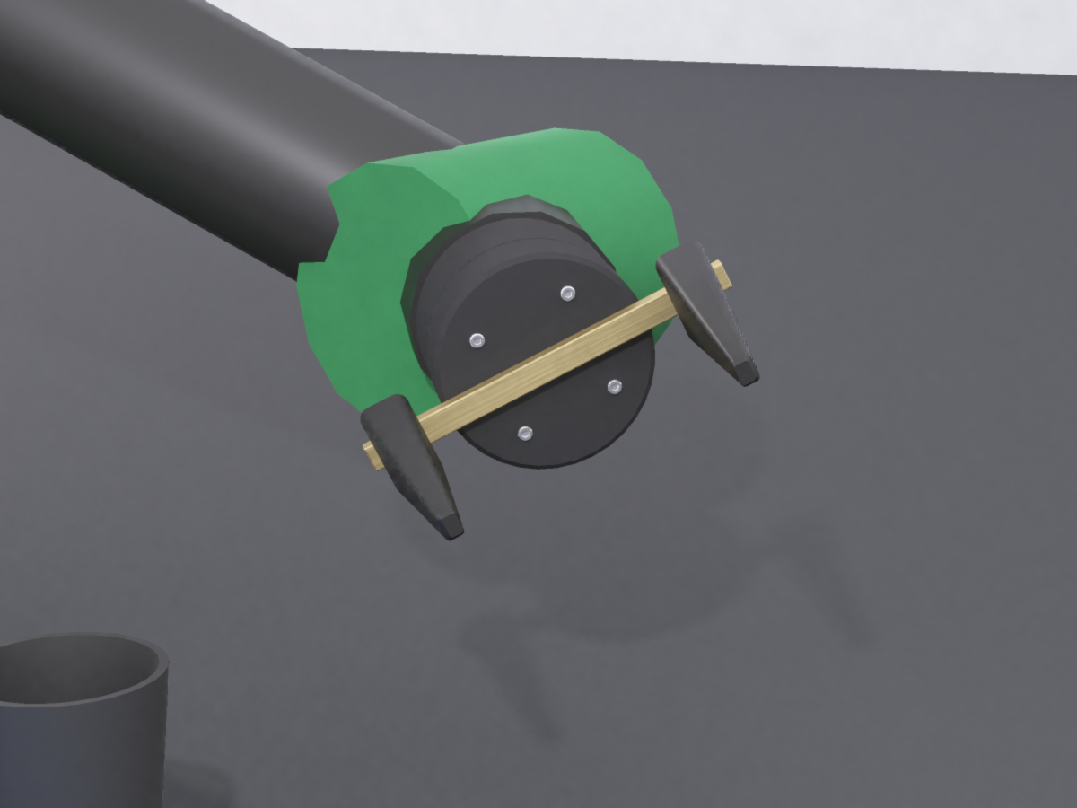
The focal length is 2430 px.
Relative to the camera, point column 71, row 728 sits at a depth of 74 cm.
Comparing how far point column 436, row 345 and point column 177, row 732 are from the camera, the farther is point column 177, row 732.
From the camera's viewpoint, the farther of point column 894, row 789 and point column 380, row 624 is point column 380, row 624.
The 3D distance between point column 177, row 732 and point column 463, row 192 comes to 27 cm.
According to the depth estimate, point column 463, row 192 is 88 cm from the camera.
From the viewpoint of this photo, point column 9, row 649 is 79 cm away.
